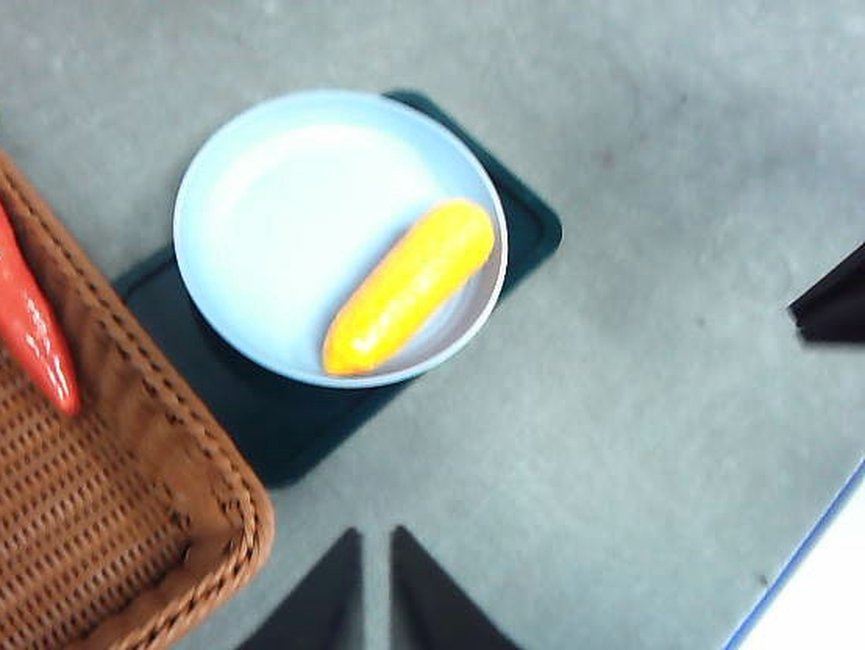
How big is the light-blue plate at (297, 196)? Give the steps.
Real size ≈ 20.5 cm
Edges: (174, 239), (505, 239)
Size in pixels = 505 - 174 = 331 px
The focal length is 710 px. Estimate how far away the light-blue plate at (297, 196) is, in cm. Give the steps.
Depth = focal length · real size / size in pixels = 710 · 20.5 / 331 = 44.0 cm
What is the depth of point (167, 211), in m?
0.461
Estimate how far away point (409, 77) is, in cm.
52.4
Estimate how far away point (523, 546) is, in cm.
40.2
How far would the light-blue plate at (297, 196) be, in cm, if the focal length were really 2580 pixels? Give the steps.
Depth = focal length · real size / size in pixels = 2580 · 20.5 / 331 = 159.8 cm
